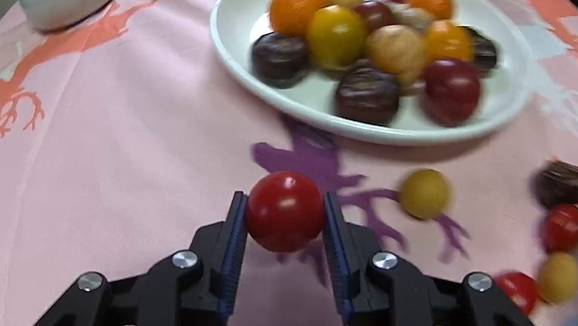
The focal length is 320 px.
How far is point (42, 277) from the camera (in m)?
0.120
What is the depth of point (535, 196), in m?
0.150
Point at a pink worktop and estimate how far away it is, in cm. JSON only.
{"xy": [118, 101], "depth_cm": 20.8}
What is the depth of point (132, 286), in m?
0.073
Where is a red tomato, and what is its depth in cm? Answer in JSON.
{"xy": [285, 212], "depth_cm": 10.1}
